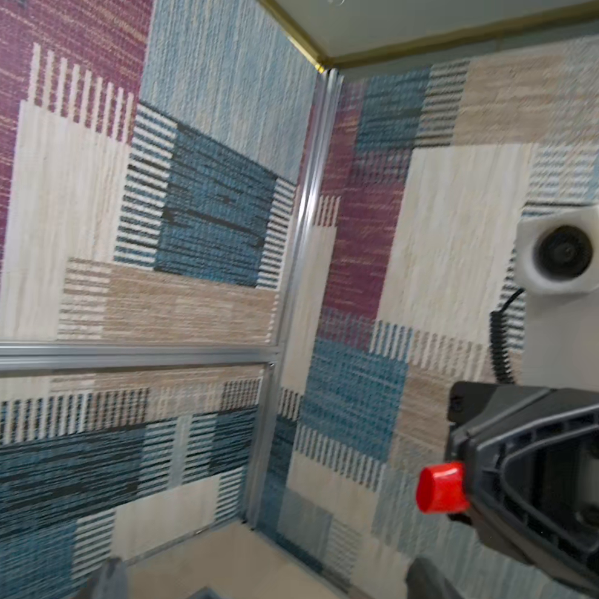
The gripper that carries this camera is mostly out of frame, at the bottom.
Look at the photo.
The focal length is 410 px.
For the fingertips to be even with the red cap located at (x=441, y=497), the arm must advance 25 mm.
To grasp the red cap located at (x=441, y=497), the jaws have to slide right.
